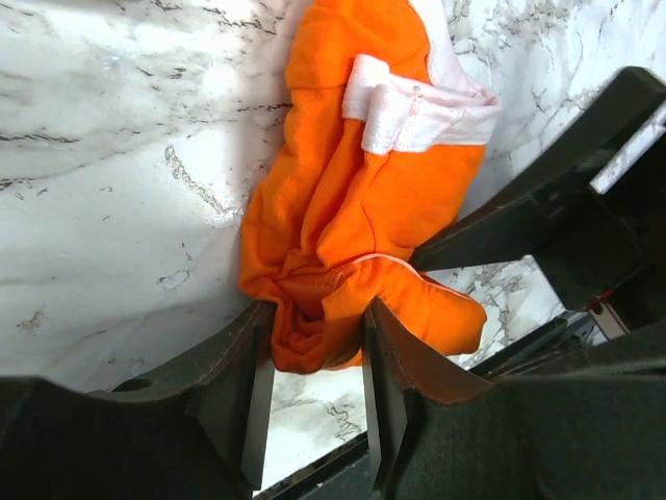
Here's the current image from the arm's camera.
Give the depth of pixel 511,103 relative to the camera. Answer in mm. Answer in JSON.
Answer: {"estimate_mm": 231}
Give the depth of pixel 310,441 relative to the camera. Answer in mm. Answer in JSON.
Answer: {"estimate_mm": 202}
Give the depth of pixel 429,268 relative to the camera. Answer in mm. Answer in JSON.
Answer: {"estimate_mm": 198}
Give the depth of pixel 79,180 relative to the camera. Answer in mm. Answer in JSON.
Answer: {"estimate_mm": 102}
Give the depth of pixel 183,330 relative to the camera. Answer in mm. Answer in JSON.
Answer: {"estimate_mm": 135}
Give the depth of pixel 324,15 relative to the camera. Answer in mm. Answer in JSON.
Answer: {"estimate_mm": 116}
